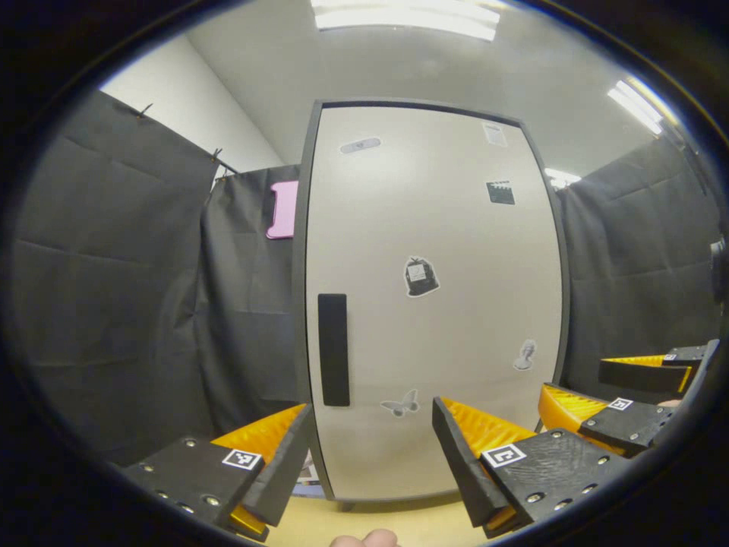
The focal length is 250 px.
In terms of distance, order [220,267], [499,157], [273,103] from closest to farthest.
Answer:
1. [499,157]
2. [220,267]
3. [273,103]

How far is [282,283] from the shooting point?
3.168ft

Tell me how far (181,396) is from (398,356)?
0.975 meters

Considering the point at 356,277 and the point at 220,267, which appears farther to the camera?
the point at 220,267

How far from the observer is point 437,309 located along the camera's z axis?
0.290 m

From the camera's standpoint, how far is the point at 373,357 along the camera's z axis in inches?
11.16

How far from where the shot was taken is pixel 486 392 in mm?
274

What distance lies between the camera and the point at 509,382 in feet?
0.901

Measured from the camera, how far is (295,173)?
113.3 cm

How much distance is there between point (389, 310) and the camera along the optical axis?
0.291m

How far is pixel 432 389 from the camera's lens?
27.7cm

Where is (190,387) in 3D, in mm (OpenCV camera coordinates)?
(-728, 538, 710)

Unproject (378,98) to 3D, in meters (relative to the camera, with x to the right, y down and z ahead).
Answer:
(0.025, -0.370, 0.340)

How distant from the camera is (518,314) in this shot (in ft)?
0.941

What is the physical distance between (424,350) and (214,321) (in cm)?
94.7

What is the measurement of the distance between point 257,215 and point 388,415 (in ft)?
3.581

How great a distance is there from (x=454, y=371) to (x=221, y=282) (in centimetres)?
98.3

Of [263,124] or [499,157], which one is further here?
[263,124]

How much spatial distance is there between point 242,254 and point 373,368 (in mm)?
926

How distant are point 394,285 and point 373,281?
0.027 meters

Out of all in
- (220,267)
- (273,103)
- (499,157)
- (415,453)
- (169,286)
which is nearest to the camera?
(415,453)

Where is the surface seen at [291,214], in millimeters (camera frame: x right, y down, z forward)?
(-343, -313, 1070)

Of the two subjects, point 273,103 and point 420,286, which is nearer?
point 420,286
